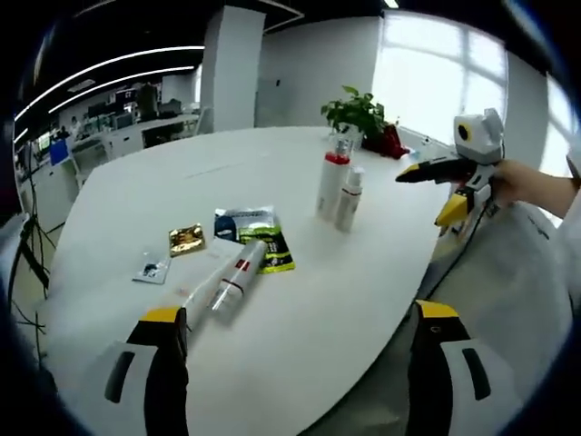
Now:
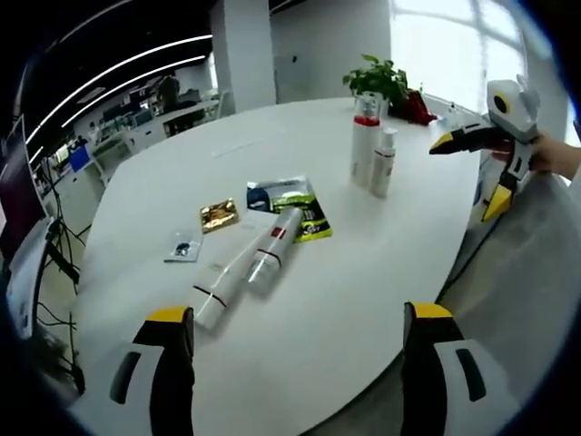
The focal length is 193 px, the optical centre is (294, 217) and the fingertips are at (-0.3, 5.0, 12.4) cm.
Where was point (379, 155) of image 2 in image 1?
[345, 193]
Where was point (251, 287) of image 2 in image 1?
[214, 315]
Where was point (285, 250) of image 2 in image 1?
[248, 281]
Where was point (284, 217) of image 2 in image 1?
[248, 250]
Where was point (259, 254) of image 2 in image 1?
[223, 284]
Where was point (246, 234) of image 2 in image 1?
[212, 263]
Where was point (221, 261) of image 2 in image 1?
[187, 287]
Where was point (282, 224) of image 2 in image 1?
[246, 257]
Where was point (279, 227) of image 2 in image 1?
[242, 259]
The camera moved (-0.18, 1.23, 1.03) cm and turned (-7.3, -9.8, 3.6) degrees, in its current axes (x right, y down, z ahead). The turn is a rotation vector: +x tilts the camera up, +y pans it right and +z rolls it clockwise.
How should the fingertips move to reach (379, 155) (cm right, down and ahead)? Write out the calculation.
Same point in image 1: (345, 193)
Lens distortion: too large to triangulate
Estimated depth ≈ 27.4 cm
Right of the camera ≈ 13.4 cm
Down from the camera ≈ -9.8 cm
Offset = (right, down, depth) − fingertips = (13.4, -9.8, 27.4) − (-0.3, 5.0, 12.4) = (13.7, -14.8, 15.0) cm
Between the fingers? no
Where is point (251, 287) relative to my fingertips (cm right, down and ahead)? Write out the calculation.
Same point in image 1: (214, 315)
Lens distortion: too large to triangulate
Estimated depth ≈ 19.9 cm
Right of the camera ≈ -4.8 cm
Down from the camera ≈ 7.7 cm
Offset = (right, down, depth) − fingertips = (-4.8, 7.7, 19.9) − (-0.3, 5.0, 12.4) = (-4.5, 2.7, 7.5) cm
Between the fingers? no
